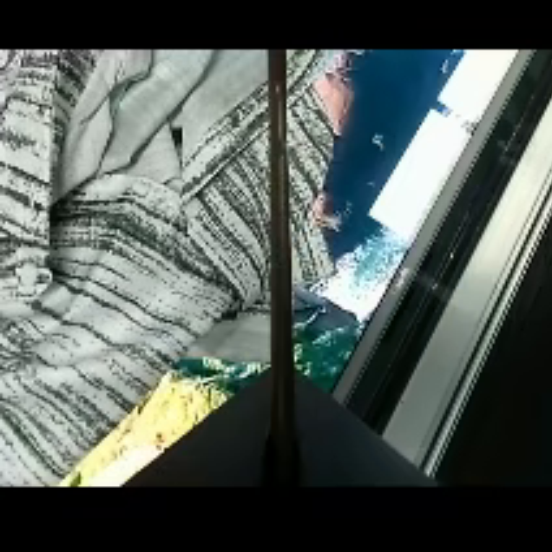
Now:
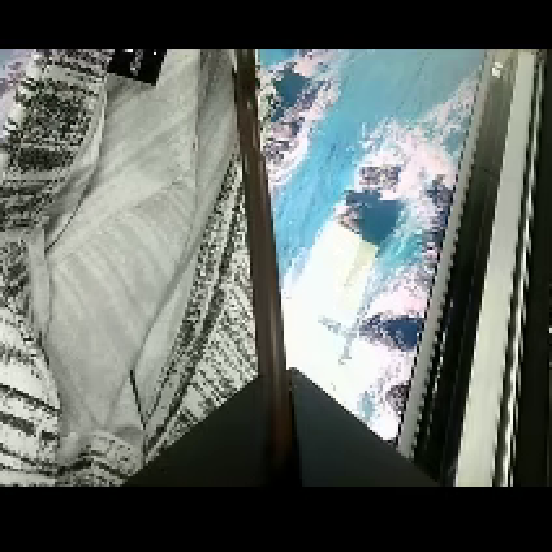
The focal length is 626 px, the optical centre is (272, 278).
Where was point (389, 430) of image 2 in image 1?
[441, 163]
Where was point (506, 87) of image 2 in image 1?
out of view
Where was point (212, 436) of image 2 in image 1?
on the gripper
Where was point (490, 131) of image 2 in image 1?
out of view
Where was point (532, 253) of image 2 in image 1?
out of view
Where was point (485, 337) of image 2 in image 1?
out of view
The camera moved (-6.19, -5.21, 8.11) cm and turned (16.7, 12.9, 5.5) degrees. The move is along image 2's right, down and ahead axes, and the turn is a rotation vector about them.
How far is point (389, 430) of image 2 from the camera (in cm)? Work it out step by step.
Same point in image 1: (441, 163)
Lens distortion: small
With the camera's turn undone = (441, 163) rotated by (-16.7, -12.9, -5.5) degrees = (292, 340)
Parallax in x = 292 - 389 = -97 px
Pixels from centre = 292 - 272 = 20 px
Depth = (focal length * move right - pixels from centre * move ahead) / parallax = (626 * (-6.19) - 20 * 8.11) / (-97) = (-3874.94 - 162.2) / (-97) = -4037.14 / (-97) = 41.6 cm
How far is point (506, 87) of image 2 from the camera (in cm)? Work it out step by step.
Same point in image 1: out of view, so can't triangulate
Depth ≈ 73.6 cm
